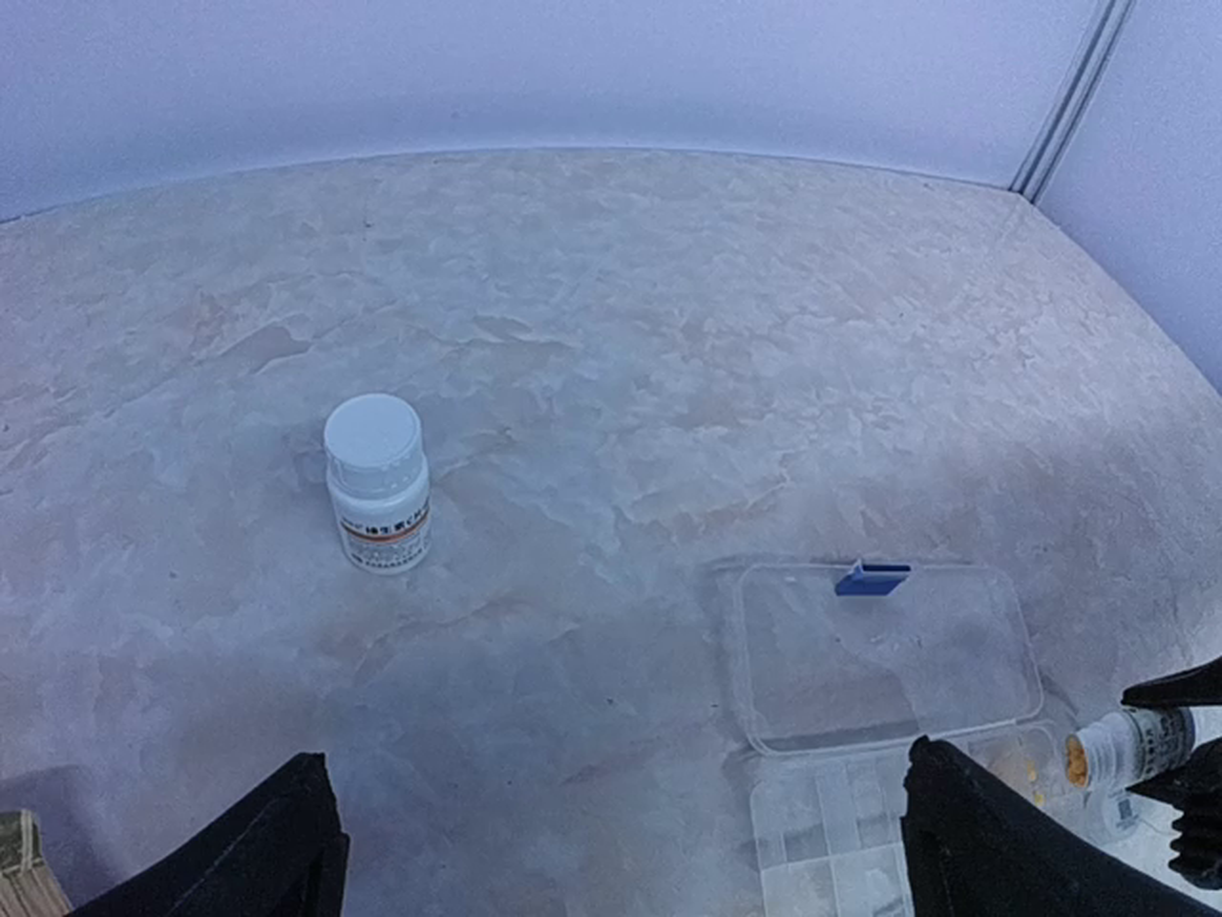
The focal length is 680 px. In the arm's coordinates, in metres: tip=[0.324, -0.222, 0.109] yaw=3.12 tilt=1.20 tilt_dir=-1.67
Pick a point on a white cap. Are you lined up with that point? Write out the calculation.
White cap: at (371, 438)
Spot straight below the gripper: (552, 871)
Error right in the picture ≈ -0.062 m
Error up in the picture ≈ 0.105 m
Picture right, in the arm's axes = (cos(yaw), sin(yaw)) = (cos(3.12), sin(3.12)) = (-1.000, 0.022)
Picture up, in the arm's axes = (-sin(yaw), cos(yaw)) = (-0.022, -1.000)
Move = error right · picture right + error up · picture up = -0.062 · (-1.000, 0.022) + 0.105 · (-0.022, -1.000) = (0.060, -0.106) m
New position = tip + move = (0.324, -0.222) + (0.060, -0.106) = (0.384, -0.328) m
Length of the move = √(0.060² + (-0.106)²) = 0.122 m
Lined up (within 0.02 m)? 0.122 ≥ 0.02, so no
